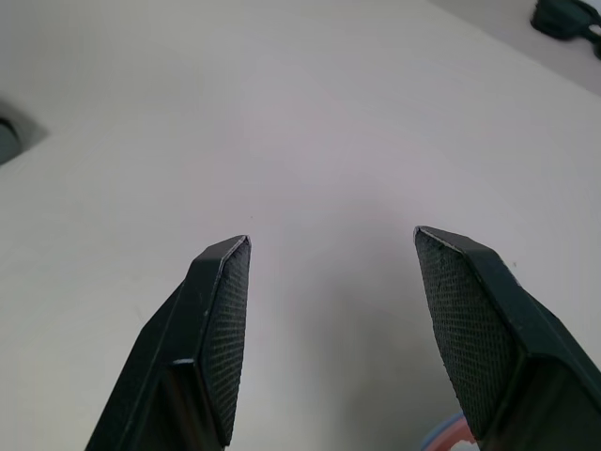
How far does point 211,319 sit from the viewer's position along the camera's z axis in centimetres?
6.5

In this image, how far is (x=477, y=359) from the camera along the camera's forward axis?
0.223 ft

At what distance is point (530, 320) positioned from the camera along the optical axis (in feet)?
0.197

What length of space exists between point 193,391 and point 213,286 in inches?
0.72

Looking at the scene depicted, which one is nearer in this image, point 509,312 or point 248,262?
point 509,312

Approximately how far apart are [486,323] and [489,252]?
0.051 ft

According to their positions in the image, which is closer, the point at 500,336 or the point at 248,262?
the point at 500,336

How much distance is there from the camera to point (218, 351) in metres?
0.067

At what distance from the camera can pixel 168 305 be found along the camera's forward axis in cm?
6.8

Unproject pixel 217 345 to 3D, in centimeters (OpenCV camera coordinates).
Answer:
(-1.4, 2.2, 6.6)

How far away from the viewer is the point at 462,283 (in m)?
0.073

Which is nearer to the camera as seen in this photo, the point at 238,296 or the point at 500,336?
the point at 500,336

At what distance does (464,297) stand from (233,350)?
0.047 meters

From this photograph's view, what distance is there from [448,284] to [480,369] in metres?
0.019

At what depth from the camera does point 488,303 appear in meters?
0.064

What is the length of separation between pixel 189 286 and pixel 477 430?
0.198 ft

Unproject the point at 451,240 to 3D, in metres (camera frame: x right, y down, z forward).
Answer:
(0.035, 0.004, 0.084)

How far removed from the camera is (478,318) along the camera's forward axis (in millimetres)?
67

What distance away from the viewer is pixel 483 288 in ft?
0.217

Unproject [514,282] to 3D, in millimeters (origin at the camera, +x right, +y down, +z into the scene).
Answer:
(39, 11, 67)
